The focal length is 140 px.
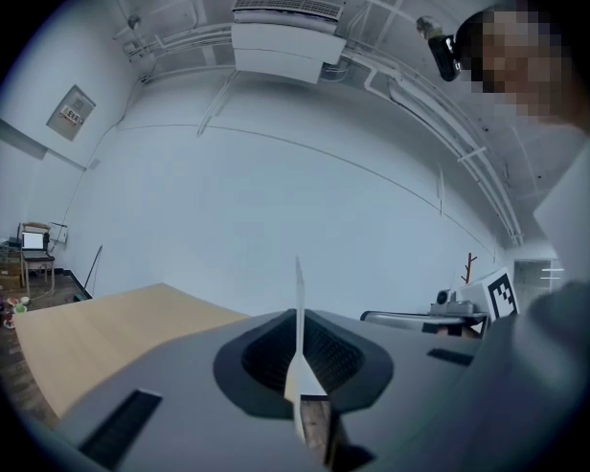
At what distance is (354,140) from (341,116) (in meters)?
0.318

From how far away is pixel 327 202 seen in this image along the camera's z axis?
1041 mm

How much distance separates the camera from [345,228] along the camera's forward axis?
104.0 centimetres

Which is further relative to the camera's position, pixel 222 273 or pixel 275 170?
pixel 275 170

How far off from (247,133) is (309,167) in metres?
0.599

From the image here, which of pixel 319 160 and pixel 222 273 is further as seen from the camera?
pixel 319 160

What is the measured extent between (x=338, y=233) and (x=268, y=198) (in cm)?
56.1

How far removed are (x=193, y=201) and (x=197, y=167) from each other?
0.291m

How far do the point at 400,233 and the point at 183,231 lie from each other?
1.750m

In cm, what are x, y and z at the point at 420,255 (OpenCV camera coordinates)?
(119.9, 17.9, 111.4)

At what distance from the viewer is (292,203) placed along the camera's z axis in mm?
1011

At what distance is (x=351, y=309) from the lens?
0.992 metres

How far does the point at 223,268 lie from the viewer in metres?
0.916

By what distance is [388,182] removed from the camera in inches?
44.63

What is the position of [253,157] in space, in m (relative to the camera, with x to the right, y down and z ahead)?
(-0.319, -0.605, 1.011)

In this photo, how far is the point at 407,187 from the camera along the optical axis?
116.1 centimetres

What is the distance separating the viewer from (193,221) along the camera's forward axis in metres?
0.919

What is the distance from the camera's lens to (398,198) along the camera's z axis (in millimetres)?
1132

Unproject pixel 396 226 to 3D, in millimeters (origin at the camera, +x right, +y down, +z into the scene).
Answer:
(873, -85, 1101)

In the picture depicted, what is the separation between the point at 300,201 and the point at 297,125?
2.354 ft
